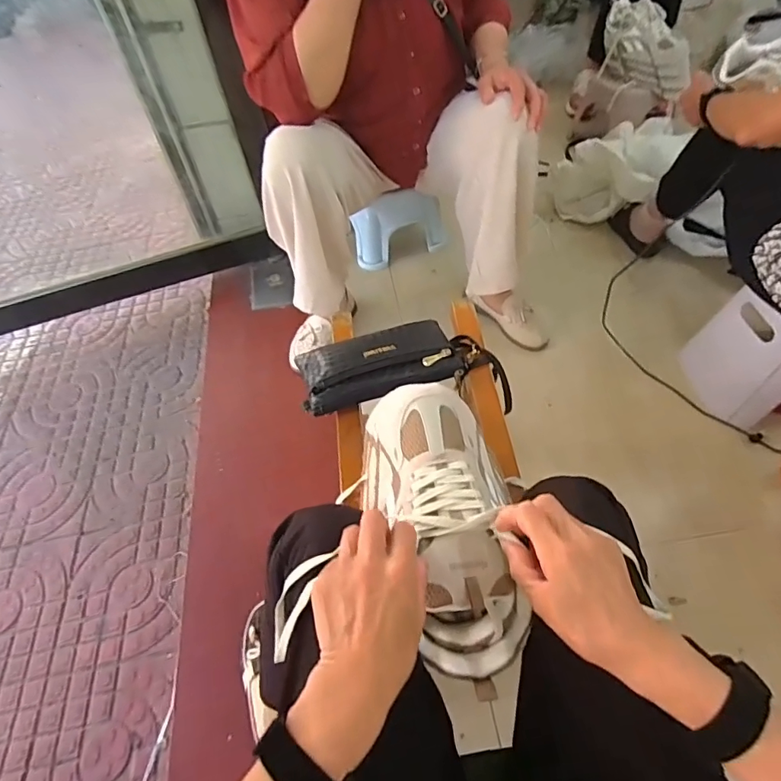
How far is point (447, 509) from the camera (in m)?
0.423
